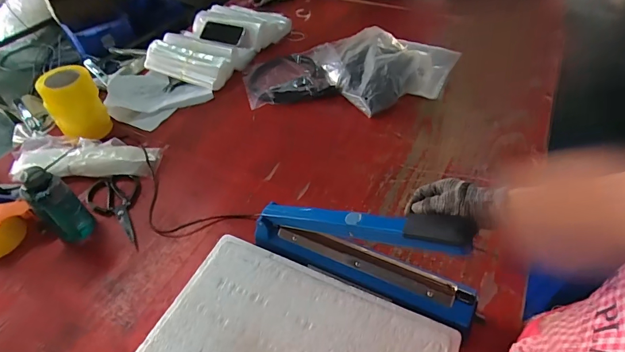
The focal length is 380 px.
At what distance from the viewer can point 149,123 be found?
41.15 inches

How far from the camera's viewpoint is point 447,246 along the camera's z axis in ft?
1.56

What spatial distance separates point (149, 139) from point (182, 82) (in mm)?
253

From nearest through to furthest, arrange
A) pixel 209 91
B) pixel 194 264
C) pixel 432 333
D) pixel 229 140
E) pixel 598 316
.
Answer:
1. pixel 598 316
2. pixel 432 333
3. pixel 194 264
4. pixel 229 140
5. pixel 209 91

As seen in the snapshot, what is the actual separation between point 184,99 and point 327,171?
0.51 m

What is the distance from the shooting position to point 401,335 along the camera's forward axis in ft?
1.80

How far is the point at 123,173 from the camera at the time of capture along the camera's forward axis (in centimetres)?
87.7

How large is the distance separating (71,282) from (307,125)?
61.0cm

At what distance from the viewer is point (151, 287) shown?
0.70 meters

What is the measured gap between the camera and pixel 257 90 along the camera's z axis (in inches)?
42.38

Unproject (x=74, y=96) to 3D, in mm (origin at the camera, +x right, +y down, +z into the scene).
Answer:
(-577, -193, 914)

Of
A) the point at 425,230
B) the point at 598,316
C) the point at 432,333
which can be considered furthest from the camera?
the point at 432,333

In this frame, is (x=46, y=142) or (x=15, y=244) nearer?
(x=15, y=244)

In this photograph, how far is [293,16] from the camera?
1381 mm

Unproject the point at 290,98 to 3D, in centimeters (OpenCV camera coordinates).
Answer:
(-6.2, -21.7, 105.7)

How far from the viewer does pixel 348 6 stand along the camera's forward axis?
1401 millimetres

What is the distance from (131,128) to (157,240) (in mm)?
403

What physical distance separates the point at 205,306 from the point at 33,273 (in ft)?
1.30

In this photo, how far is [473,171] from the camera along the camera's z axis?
2.652 feet

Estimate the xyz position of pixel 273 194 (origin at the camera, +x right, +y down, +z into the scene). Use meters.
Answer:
(-0.085, 0.040, 0.823)

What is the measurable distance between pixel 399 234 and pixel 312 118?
1.728 ft

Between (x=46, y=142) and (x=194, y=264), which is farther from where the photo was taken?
(x=46, y=142)

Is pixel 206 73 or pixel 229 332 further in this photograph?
pixel 206 73
